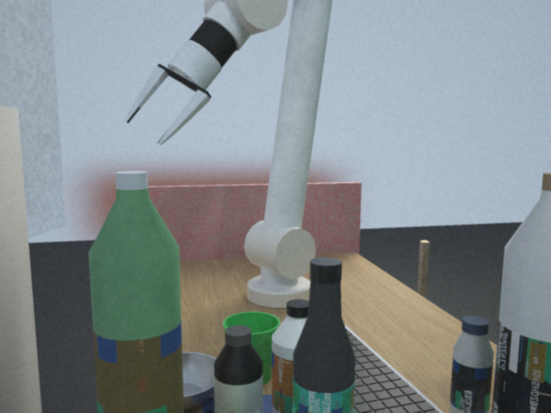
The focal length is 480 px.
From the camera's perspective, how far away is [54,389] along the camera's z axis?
2.02 metres

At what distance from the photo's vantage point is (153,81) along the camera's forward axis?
83.2cm

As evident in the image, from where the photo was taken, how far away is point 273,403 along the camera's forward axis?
0.59 metres

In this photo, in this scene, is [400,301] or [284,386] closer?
[284,386]

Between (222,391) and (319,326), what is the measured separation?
16.5cm

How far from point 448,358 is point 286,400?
1.031ft

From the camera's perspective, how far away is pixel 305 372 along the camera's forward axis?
0.45 meters

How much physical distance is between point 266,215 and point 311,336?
560 mm

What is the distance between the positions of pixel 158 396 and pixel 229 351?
0.307ft

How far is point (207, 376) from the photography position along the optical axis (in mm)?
671

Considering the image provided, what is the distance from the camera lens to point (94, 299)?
18.38 inches

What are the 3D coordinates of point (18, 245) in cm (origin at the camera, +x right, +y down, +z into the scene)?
(-61.6, 9.3, 115.9)

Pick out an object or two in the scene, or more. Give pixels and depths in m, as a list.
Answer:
- bottle (238,374): 0.528 m

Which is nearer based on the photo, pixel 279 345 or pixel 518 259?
pixel 518 259

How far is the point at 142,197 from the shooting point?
1.549 ft

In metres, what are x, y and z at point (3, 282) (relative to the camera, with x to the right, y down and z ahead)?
(-0.591, 0.165, 1.049)

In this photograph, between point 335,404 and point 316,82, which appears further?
point 316,82

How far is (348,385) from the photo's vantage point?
17.70 inches
